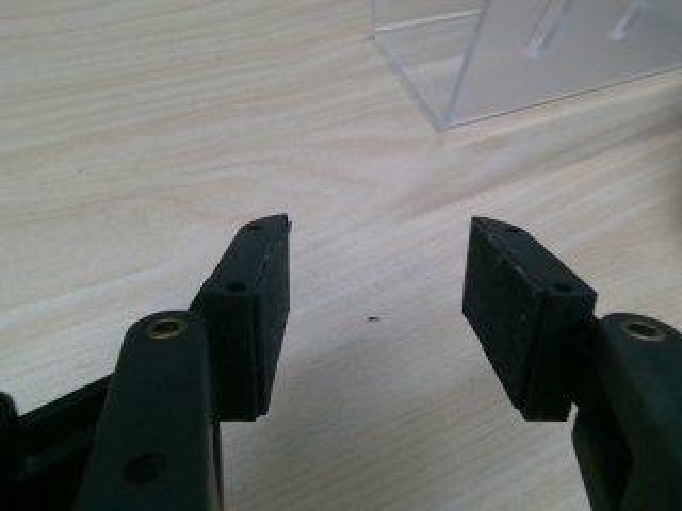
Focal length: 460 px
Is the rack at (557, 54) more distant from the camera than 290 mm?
No
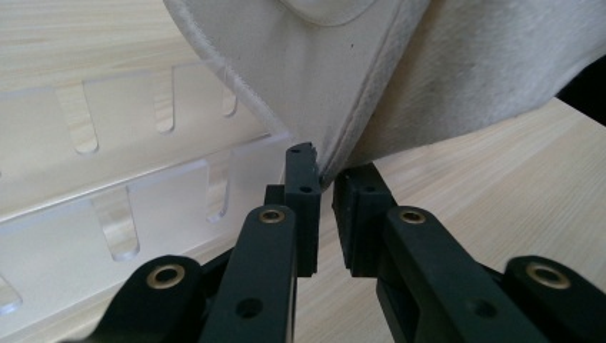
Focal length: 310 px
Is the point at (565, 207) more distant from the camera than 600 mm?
No
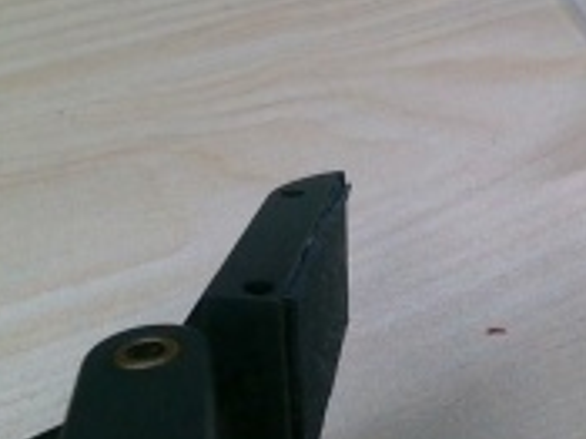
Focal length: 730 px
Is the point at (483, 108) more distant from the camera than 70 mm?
Yes
